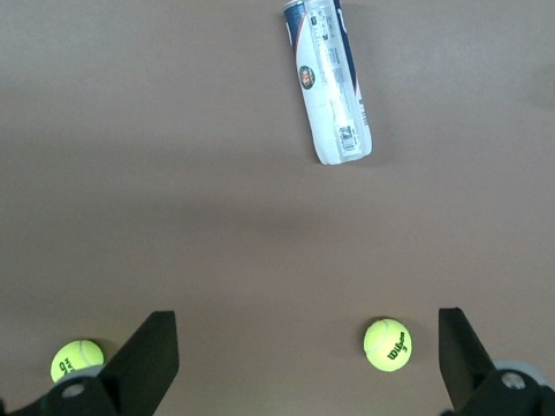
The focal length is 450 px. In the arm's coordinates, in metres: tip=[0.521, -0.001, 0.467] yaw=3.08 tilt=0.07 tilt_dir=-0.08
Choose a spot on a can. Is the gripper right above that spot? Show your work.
Can: pixel (316, 24)
Going straight down, the gripper lands at: (349, 158)
Offset right in the picture ≈ -0.037 m
Offset up in the picture ≈ 0.171 m
Picture right, in the arm's axes = (cos(yaw), sin(yaw)) = (cos(3.08), sin(3.08)) = (-0.998, 0.062)
Picture up, in the arm's axes = (-sin(yaw), cos(yaw)) = (-0.062, -0.998)
Move = offset right · picture right + offset up · picture up = -0.037 · (-0.998, 0.062) + 0.171 · (-0.062, -0.998) = (0.026, -0.173) m
Target = tip + move = (0.521, -0.001) + (0.026, -0.173) = (0.547, -0.174) m
Distance to move = √(0.026² + (-0.173)²) = 0.175 m
Lined up (within 0.02 m)? 0.175 ≥ 0.02, so no
